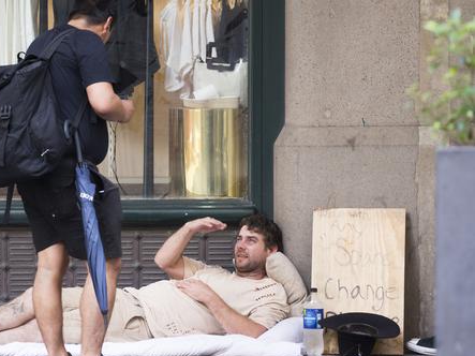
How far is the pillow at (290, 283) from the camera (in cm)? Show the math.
Opposite edges: (269, 255), (301, 315)
Physical span ≈ 38.4 cm
Span in pixels = √((301 - 269)² + (315 - 255)²) = 68 px
Focal length ≈ 2760 px
Distance = focal length · physical span / span in pixels = 2760 · 38.4 / 68 = 1558.6 cm
